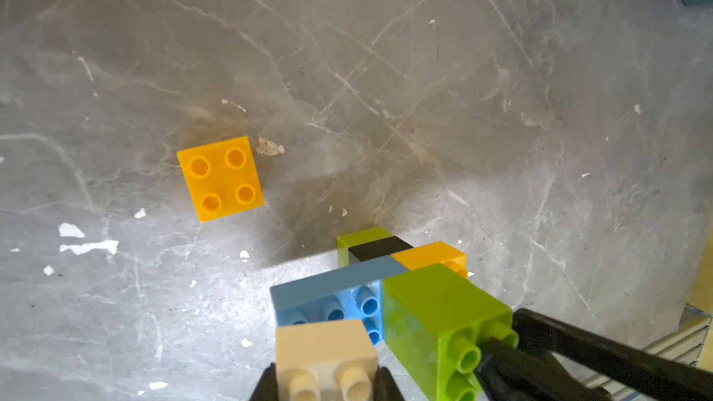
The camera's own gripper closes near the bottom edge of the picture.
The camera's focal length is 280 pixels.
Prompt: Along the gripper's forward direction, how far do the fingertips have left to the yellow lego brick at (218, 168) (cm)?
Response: Roughly 6.4 cm

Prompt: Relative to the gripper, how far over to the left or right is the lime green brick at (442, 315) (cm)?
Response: 4.3 cm to the right

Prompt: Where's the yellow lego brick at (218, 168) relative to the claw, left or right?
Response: Left

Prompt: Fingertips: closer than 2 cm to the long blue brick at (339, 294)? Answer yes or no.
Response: No

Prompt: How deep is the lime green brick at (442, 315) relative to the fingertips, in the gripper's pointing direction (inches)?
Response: Roughly 0.5 in

